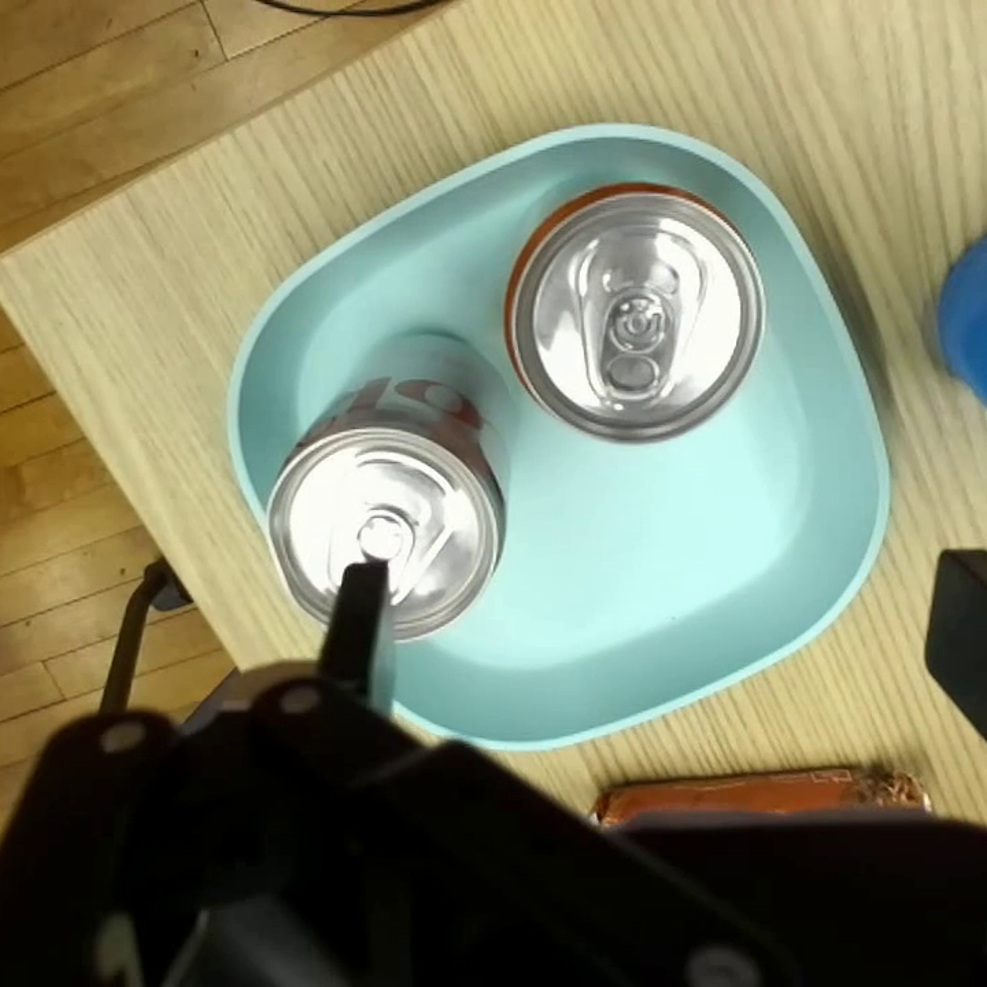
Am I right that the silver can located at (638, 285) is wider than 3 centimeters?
yes
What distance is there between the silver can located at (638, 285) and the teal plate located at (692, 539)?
My estimate is 15.5 centimeters.
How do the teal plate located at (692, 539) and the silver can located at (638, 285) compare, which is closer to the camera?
Closer: the silver can
